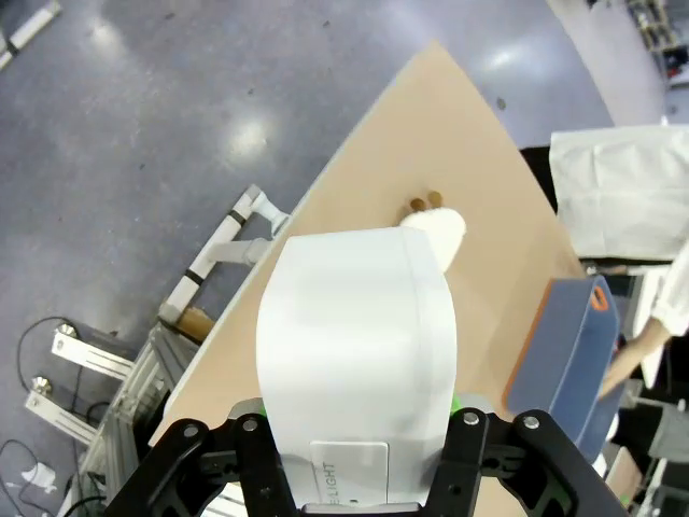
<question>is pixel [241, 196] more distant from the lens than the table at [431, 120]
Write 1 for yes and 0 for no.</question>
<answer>1</answer>
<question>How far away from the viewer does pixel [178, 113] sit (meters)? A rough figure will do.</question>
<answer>Approx. 1.10 meters</answer>
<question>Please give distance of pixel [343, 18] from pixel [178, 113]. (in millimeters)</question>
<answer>Approx. 814 millimeters</answer>
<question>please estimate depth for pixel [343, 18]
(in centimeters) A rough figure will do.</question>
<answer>Approx. 140 centimeters</answer>
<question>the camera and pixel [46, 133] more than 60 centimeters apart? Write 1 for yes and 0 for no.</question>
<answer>1</answer>
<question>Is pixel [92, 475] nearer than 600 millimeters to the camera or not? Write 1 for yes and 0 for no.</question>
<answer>0</answer>
